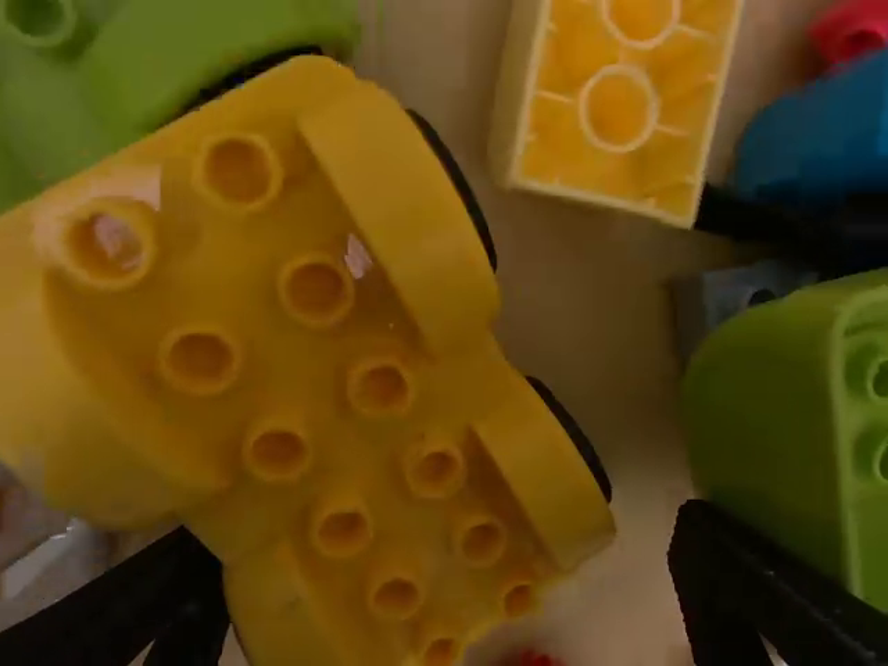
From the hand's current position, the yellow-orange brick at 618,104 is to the right.
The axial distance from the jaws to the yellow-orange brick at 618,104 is one inch.
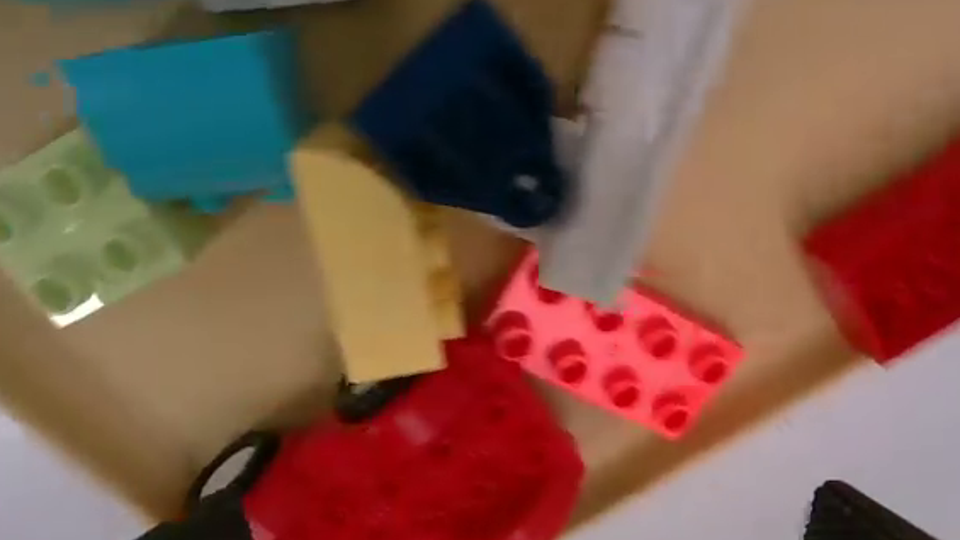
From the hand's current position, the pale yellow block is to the left.
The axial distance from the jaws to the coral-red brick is three inches.
